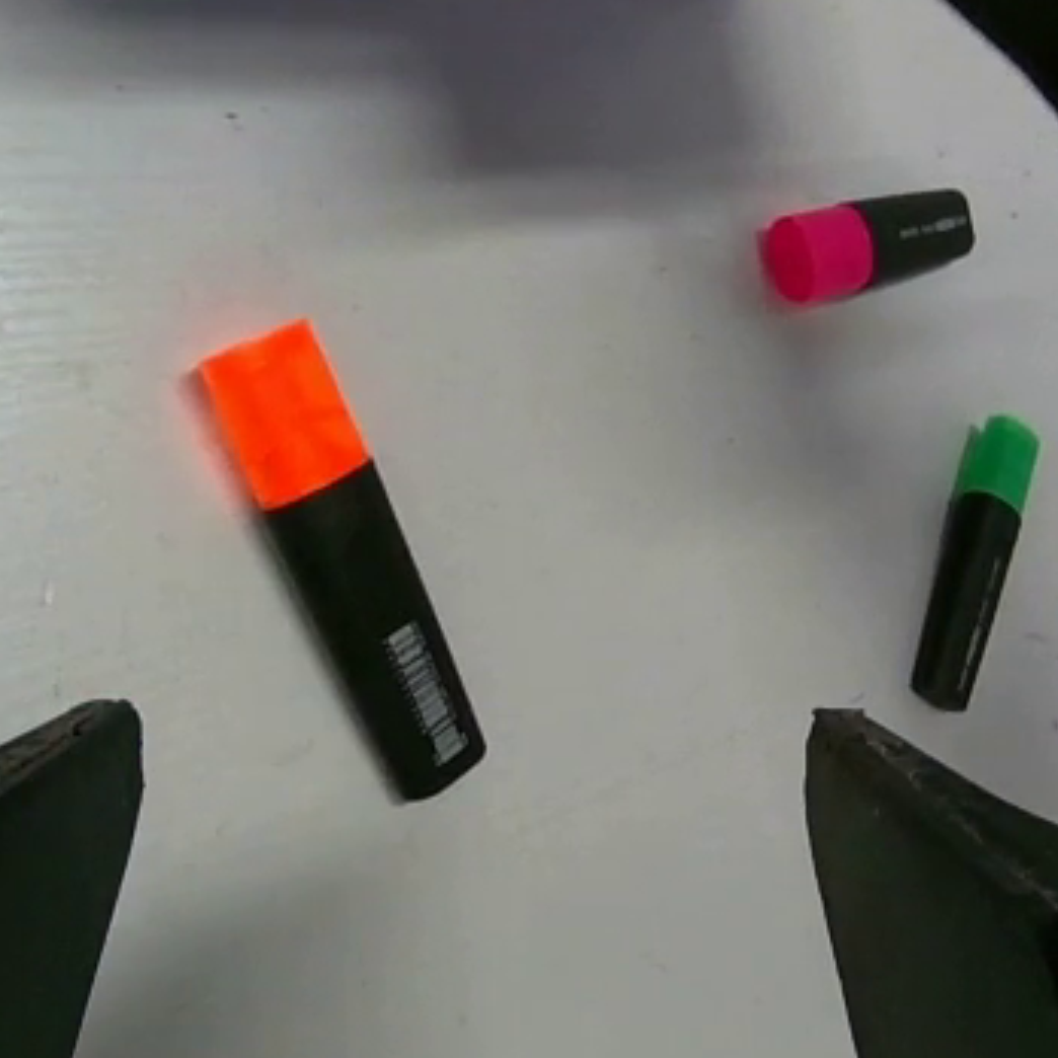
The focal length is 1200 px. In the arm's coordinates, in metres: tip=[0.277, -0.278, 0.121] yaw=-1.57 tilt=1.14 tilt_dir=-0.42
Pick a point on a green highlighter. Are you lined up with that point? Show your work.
Green highlighter: at (971, 557)
Spot straight below the gripper: (118, 724)
Gap right in the picture ≈ 0.287 m
Gap up in the picture ≈ 0.054 m
Picture right, in the arm's axes = (cos(yaw), sin(yaw)) = (cos(-1.57), sin(-1.57)) = (0.001, -1.000)
Picture up, in the arm's axes = (-sin(yaw), cos(yaw)) = (1.000, 0.001)
Move = gap right * picture right + gap up * picture up = 0.287 * (0.001, -1.000) + 0.054 * (1.000, 0.001) = (0.054, -0.287) m
New position = tip + move = (0.277, -0.278) + (0.054, -0.287) = (0.331, -0.565) m
Length of the move = sqrt(0.054^2 + (-0.287)^2) = 0.292 m
Lined up (within 0.02 m)? 0.292 >= 0.02, so no
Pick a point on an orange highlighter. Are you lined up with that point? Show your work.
Orange highlighter: at (345, 594)
Spot straight below the gripper: (118, 724)
Gap right in the picture ≈ 0.041 m
Gap up in the picture ≈ 0.027 m
Picture right, in the arm's axes = (cos(yaw), sin(yaw)) = (cos(-1.57), sin(-1.57)) = (0.001, -1.000)
Picture up, in the arm's axes = (-sin(yaw), cos(yaw)) = (1.000, 0.001)
Move = gap right * picture right + gap up * picture up = 0.041 * (0.001, -1.000) + 0.027 * (1.000, 0.001) = (0.027, -0.041) m
New position = tip + move = (0.277, -0.278) + (0.027, -0.041) = (0.304, -0.319) m
Length of the move = sqrt(0.027^2 + (-0.041)^2) = 0.049 m
Lined up (within 0.02 m)? 0.049 >= 0.02, so no
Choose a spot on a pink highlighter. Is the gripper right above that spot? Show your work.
Pink highlighter: at (871, 247)
Spot straight below the gripper: (118, 724)
Gap right in the picture ≈ 0.222 m
Gap up in the picture ≈ 0.145 m
Picture right, in the arm's axes = (cos(yaw), sin(yaw)) = (cos(-1.57), sin(-1.57)) = (0.001, -1.000)
Picture up, in the arm's axes = (-sin(yaw), cos(yaw)) = (1.000, 0.001)
Move = gap right * picture right + gap up * picture up = 0.222 * (0.001, -1.000) + 0.145 * (1.000, 0.001) = (0.145, -0.222) m
New position = tip + move = (0.277, -0.278) + (0.145, -0.222) = (0.422, -0.500) m
Length of the move = sqrt(0.145^2 + (-0.222)^2) = 0.265 m
Lined up (within 0.02 m)? 0.265 >= 0.02, so no
